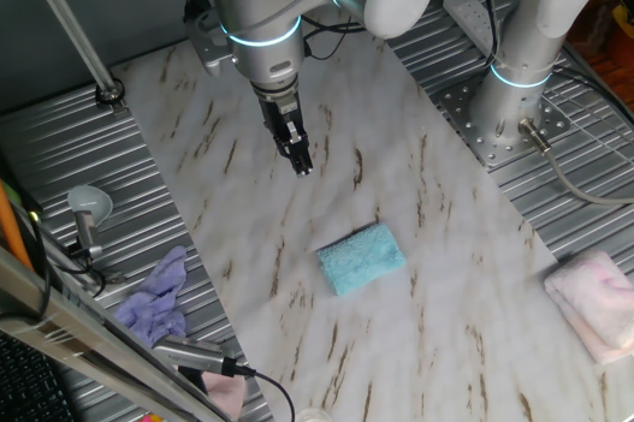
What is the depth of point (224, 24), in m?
0.674
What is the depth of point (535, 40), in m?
0.977
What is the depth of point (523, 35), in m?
0.980
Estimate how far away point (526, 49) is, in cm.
100.1
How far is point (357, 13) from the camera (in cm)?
63.9
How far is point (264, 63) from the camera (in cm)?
71.0
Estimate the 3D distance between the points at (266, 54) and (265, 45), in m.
0.016
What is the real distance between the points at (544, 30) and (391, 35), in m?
0.413
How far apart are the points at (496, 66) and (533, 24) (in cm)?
14.3
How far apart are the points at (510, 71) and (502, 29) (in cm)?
8.0
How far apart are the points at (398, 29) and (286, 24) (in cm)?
13.8
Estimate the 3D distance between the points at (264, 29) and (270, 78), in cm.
8.7
